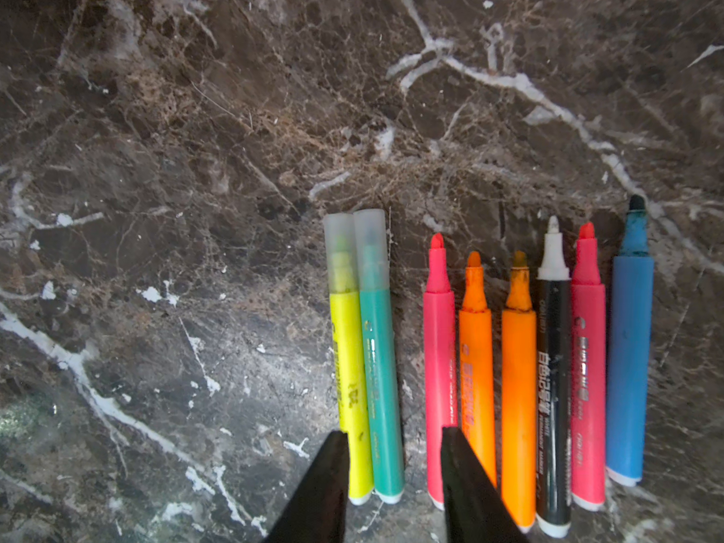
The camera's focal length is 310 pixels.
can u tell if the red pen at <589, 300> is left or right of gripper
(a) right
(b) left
(a)
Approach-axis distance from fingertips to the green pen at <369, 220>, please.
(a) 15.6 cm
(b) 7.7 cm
(b)
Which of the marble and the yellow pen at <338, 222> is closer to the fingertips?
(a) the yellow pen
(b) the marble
(a)
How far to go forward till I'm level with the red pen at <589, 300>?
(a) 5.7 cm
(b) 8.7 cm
(a)
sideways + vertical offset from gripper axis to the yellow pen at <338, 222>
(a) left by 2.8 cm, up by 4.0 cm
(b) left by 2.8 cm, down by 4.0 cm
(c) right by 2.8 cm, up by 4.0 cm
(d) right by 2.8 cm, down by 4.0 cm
(a)
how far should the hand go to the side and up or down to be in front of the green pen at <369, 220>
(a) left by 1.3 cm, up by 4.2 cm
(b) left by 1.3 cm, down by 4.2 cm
(a)
